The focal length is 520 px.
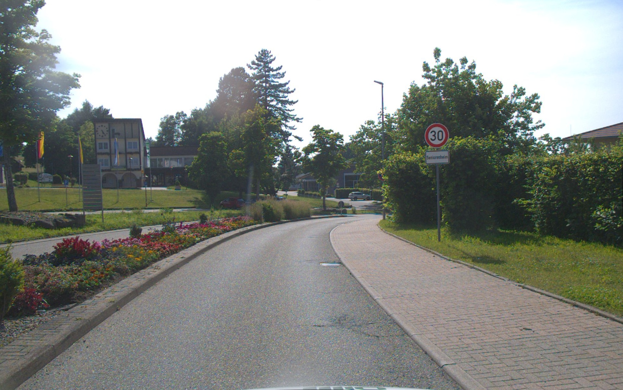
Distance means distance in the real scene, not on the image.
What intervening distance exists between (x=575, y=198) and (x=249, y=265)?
347 inches

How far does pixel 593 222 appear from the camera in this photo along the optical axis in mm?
13305

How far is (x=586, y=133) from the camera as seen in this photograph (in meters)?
51.7

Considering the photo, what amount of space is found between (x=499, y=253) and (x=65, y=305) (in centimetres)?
817

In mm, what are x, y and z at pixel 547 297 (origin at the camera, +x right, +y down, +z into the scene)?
(3057, 1328, 6929)

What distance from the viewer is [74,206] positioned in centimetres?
5358

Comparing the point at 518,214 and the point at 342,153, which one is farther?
the point at 342,153

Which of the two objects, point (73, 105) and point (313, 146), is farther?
point (313, 146)

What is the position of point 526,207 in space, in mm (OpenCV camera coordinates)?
(7193, 507, 17963)

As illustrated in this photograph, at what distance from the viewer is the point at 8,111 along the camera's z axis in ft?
66.0

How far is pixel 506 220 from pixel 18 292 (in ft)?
53.3

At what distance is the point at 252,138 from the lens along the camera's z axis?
45610 mm

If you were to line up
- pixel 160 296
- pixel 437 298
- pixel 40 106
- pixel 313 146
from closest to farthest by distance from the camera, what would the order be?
1. pixel 437 298
2. pixel 160 296
3. pixel 40 106
4. pixel 313 146

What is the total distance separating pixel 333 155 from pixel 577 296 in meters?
52.3

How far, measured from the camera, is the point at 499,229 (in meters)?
16.3

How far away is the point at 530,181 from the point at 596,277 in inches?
328

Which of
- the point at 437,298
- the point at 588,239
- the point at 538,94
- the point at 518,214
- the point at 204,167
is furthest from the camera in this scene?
the point at 204,167

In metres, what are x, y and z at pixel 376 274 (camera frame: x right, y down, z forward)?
(1.16, 1.52, 10.12)

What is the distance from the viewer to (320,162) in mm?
59256

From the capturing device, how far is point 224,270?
1087 centimetres

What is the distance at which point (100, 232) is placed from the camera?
74.5 feet

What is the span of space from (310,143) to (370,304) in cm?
5120

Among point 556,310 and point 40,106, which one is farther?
point 40,106
